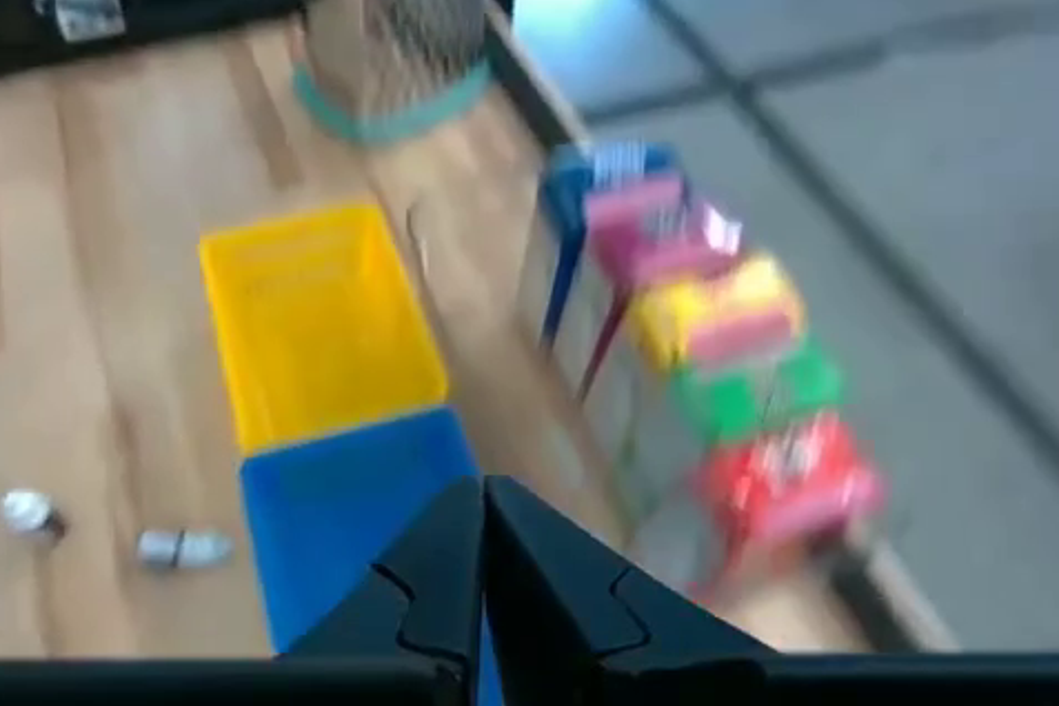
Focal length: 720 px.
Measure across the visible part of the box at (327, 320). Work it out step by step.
Actual size ≈ 11.4 cm
Opposite edges: (217, 347), (416, 299)
Size in the image = sqrt((416 - 217)^2 + (347 - 299)^2) = 205 px
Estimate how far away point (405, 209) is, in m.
0.530
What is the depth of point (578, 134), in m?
0.552
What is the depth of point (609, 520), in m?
0.411
